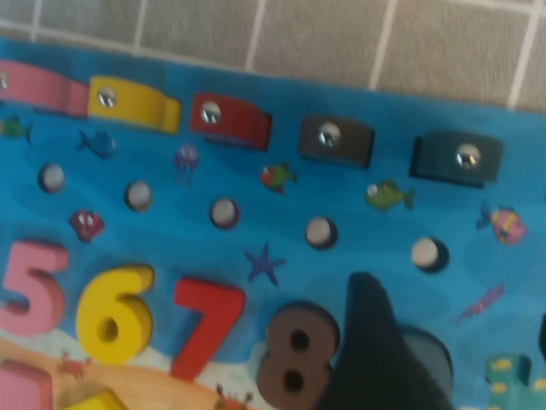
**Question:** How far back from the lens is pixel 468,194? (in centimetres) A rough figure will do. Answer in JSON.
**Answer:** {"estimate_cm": 18}

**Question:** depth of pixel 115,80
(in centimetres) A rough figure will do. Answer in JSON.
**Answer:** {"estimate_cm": 17}

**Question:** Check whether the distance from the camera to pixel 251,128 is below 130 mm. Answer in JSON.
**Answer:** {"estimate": false}

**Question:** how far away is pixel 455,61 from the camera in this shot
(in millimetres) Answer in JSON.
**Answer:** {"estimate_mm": 186}

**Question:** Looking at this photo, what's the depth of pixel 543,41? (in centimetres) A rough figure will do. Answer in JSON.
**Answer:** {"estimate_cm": 18}

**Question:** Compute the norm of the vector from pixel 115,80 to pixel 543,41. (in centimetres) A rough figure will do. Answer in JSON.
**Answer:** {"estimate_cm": 15}

